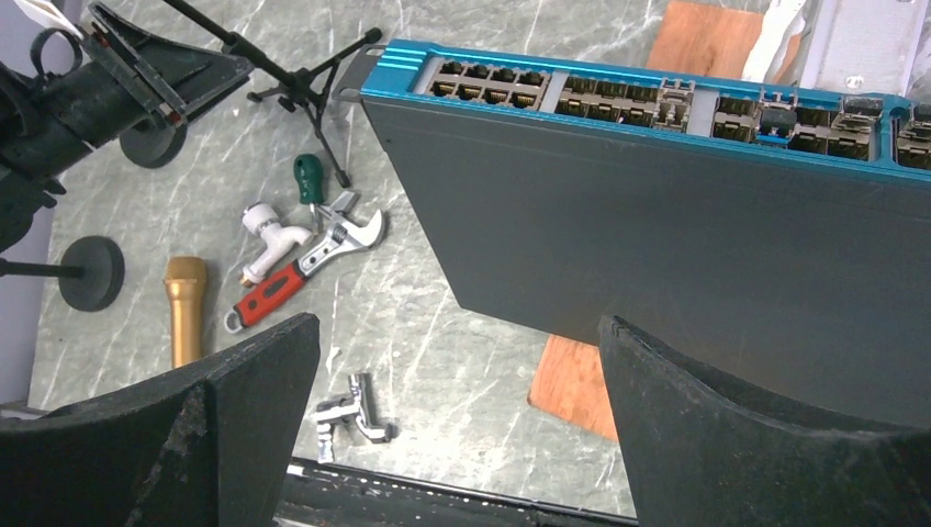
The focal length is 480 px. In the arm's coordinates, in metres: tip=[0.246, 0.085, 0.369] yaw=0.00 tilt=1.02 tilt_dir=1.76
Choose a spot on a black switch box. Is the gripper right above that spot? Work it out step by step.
Black switch box: pixel (681, 220)
Where the gripper would land: (565, 319)
Gap right in the image ≈ 0.079 m
Gap up in the image ≈ 0.050 m
Image right, in the arm's axes = (cos(yaw), sin(yaw)) = (cos(0.00), sin(0.00)) = (1.000, 0.000)
Image up, in the arm's axes = (-sin(yaw), cos(yaw)) = (0.000, 1.000)
Move = gap right × image right + gap up × image up = 0.079 × (1.000, 0.000) + 0.050 × (0.000, 1.000) = (0.079, 0.050) m
Target = tip + move = (0.246, 0.085) + (0.079, 0.050) = (0.325, 0.135) m
Distance to move = √(0.079² + 0.050²) = 0.093 m
Lined up (within 0.02 m)? 0.093 ≥ 0.02, so no
